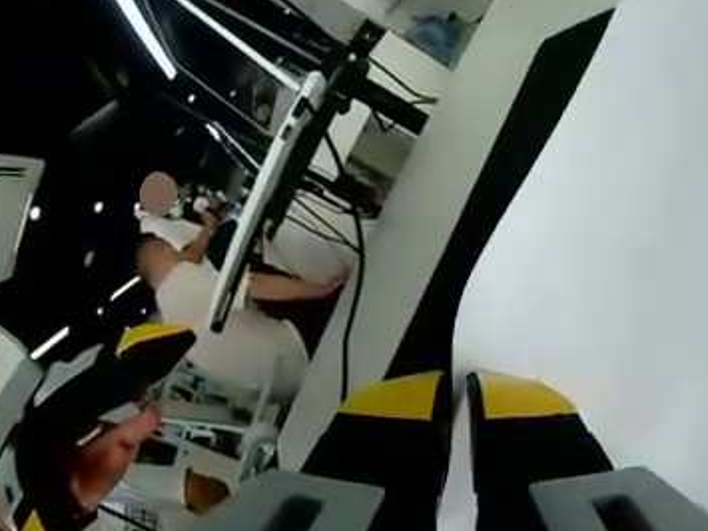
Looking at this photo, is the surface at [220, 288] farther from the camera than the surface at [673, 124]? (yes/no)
yes
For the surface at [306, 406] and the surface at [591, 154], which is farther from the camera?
the surface at [306, 406]
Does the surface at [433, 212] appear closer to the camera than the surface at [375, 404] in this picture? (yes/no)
no
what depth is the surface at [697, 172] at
100 mm
